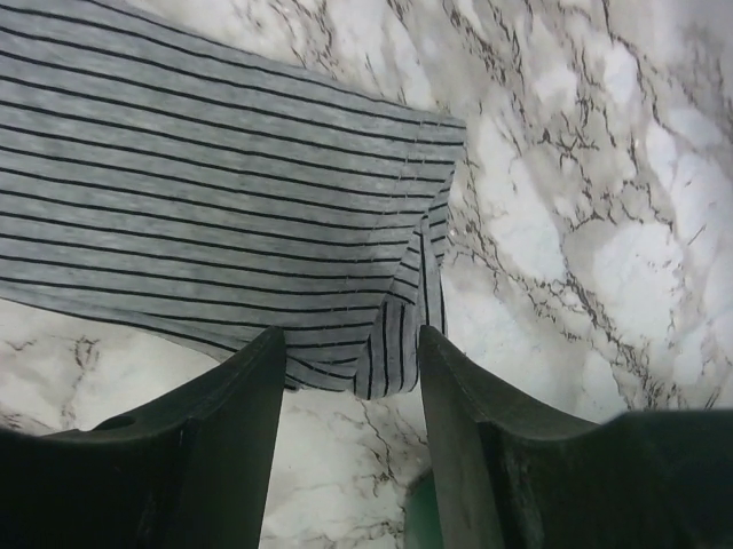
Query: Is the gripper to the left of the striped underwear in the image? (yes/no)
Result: no
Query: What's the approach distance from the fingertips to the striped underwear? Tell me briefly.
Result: Roughly 3.8 centimeters.
